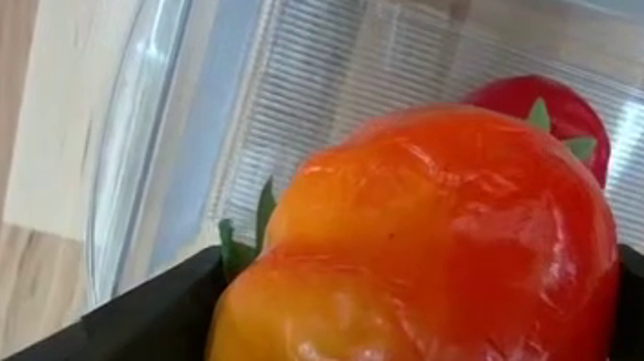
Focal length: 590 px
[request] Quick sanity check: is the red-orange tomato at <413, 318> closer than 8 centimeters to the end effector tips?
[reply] yes
